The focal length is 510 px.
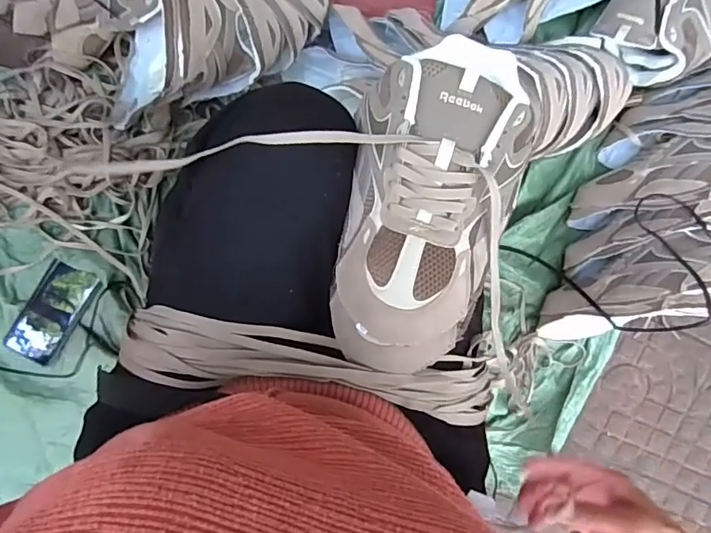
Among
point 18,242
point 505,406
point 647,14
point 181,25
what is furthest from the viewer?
point 505,406

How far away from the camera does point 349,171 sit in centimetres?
42.9

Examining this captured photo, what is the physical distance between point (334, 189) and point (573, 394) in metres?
0.612

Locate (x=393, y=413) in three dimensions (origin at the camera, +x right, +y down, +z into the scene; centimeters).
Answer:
(3.1, 12.0, 42.0)

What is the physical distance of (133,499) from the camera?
207 millimetres

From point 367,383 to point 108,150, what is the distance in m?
0.515

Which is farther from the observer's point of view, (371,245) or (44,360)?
(44,360)

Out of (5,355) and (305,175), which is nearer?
(305,175)

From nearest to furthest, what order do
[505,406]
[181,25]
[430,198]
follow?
[430,198] → [181,25] → [505,406]

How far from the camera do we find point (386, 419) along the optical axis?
41.1 centimetres

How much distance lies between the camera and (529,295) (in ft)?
2.633

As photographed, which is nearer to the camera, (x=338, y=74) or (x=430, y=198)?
(x=430, y=198)

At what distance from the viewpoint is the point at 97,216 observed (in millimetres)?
761

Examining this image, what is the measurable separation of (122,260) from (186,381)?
0.409 meters

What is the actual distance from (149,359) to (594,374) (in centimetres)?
70.2

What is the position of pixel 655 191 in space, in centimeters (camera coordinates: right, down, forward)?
(40.8, -10.2, 70.1)

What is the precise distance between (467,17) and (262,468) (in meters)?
0.603

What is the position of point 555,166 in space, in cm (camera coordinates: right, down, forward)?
(30.2, -15.1, 78.0)

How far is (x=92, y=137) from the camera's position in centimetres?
71.5

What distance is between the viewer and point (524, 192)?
30.49 inches

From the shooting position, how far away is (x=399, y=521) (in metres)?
0.238

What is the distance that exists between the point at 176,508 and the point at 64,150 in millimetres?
650

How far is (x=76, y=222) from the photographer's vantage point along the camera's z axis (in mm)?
753
